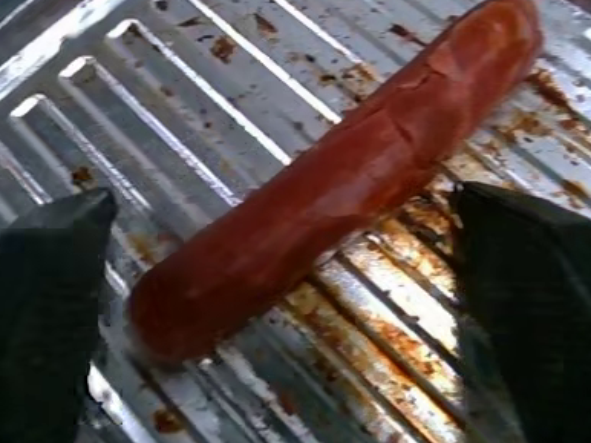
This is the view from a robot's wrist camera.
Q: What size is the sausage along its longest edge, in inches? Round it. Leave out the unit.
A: 4
